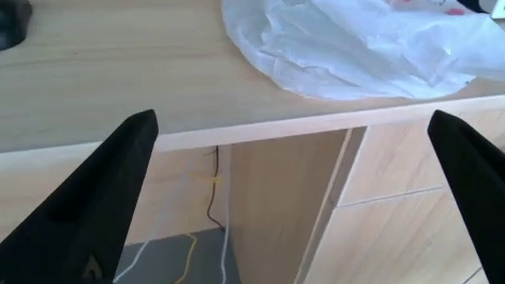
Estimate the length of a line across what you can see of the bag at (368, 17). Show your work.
Real span ≈ 25.2 cm
Edge pixels: (223, 17), (489, 17)
Apparent span = 489 − 223 = 266 px
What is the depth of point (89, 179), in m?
0.091
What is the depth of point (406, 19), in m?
0.235
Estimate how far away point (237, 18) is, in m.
0.366
